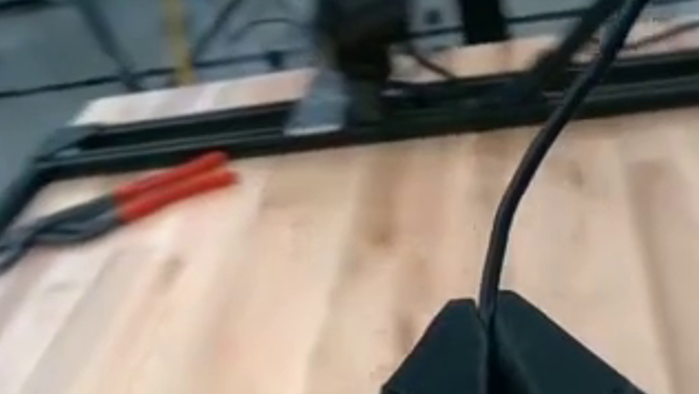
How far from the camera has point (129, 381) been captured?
0.527 m

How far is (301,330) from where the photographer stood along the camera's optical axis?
523 mm

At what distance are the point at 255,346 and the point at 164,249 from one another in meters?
0.175

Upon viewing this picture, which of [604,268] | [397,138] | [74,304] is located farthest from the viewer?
[397,138]

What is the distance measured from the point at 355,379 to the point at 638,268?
210 mm

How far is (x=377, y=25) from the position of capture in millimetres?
632

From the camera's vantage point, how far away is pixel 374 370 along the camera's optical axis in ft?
1.551

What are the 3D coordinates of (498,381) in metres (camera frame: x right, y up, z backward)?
(0.018, -0.022, -0.083)

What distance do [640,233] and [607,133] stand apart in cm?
14.0

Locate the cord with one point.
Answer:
(496, 275)

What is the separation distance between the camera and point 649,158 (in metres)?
0.583

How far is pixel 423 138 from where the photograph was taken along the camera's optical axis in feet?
2.280

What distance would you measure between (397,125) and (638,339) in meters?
0.333

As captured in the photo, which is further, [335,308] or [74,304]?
[74,304]

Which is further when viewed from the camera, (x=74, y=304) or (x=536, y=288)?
(x=74, y=304)

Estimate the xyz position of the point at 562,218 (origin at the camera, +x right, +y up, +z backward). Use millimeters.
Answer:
(168, -17, -550)

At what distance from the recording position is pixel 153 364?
536 mm

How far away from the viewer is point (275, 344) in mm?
520
